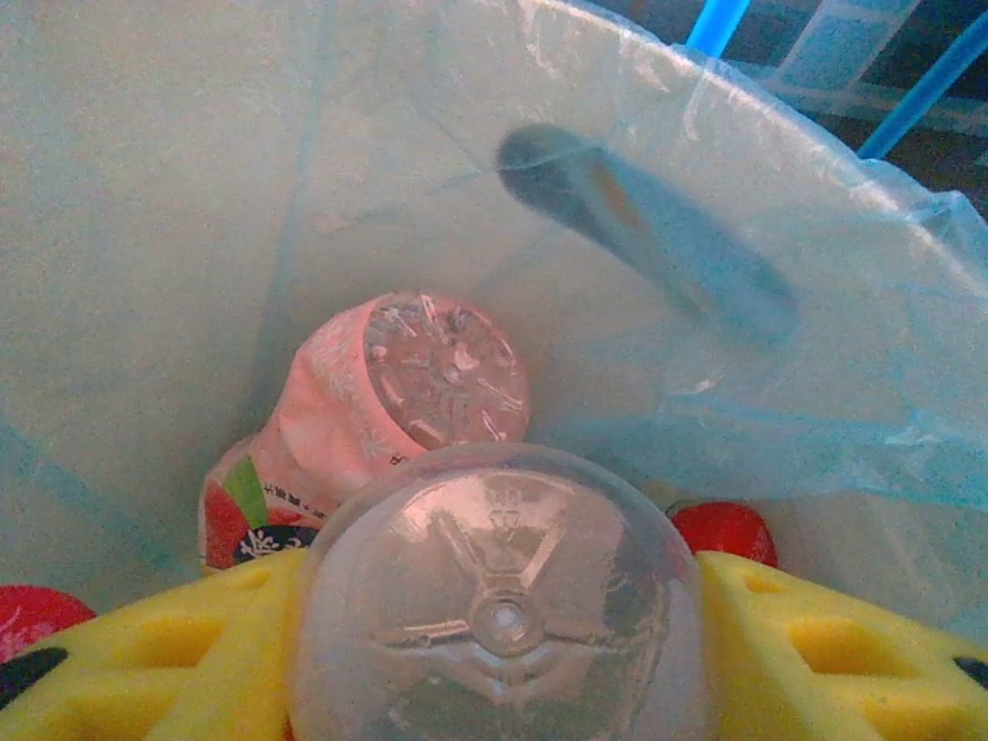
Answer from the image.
left or right of the jaws: the bin at (227, 170)
left
In this picture, the pink bottle at (409, 374) is left of the gripper or right?
left
The pink bottle at (409, 374): how far in front of the fingers, along the direction the hand points?
7.5cm
From the tips of the fingers, how far is it to the red cap at (712, 525)?
8.4cm
How far ahead along the tool axis is the bin at (227, 170) from the TCP?
8.6cm
